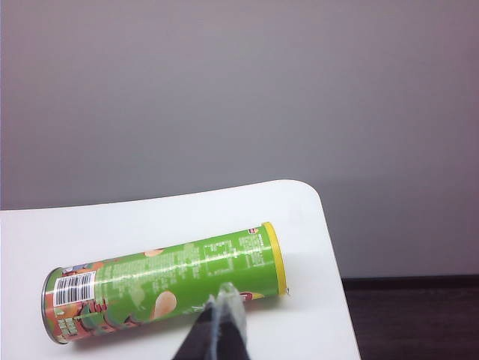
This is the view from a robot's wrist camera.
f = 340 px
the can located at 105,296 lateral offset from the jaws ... 11.0 centimeters to the left
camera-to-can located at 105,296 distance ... 28.9 centimeters
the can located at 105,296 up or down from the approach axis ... down
